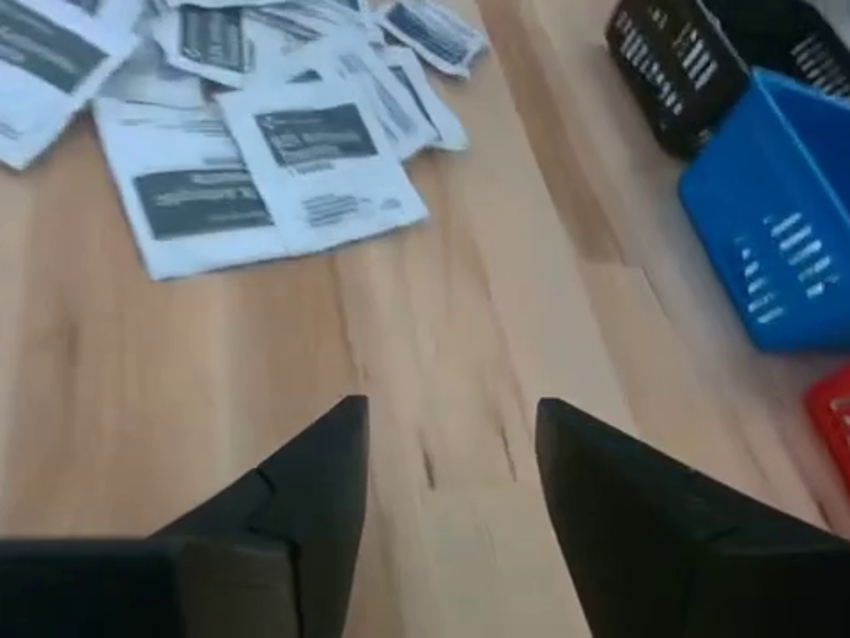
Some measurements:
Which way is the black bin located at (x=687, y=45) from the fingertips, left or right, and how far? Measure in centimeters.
12.5 centimetres right
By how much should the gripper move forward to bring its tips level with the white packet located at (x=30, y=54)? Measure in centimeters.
7.3 centimetres
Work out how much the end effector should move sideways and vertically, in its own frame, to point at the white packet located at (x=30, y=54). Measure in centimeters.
11.0 centimetres left / 6.9 centimetres up
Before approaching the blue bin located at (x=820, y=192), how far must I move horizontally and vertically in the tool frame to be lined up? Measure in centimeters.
14.4 centimetres right / 2.6 centimetres up
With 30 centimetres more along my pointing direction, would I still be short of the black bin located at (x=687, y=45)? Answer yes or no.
no
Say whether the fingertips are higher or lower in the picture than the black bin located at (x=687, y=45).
lower
